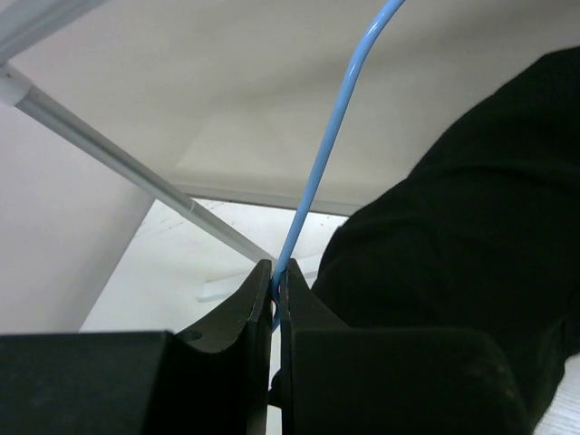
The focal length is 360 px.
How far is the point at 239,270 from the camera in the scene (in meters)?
0.663

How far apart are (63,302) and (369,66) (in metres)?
0.863

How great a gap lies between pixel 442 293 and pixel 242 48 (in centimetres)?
34.9

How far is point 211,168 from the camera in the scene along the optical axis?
2.402ft

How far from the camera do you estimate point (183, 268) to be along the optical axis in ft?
2.413

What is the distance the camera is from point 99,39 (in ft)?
1.595

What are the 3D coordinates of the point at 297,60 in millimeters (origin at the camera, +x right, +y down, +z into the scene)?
(6, -170, 379)

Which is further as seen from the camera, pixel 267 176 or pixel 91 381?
pixel 267 176

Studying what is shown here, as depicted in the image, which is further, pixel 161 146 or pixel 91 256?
pixel 91 256

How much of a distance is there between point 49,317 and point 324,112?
2.617 ft

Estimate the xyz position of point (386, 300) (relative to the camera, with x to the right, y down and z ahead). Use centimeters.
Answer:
(4.3, 3.6, 16.1)

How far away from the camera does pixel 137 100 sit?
1.965 ft

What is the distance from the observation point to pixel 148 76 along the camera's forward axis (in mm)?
521

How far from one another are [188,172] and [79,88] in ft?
0.852

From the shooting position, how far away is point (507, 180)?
0.179 m

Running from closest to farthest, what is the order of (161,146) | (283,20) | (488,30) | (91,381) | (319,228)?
(91,381), (488,30), (283,20), (319,228), (161,146)

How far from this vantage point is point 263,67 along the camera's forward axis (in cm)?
41.0
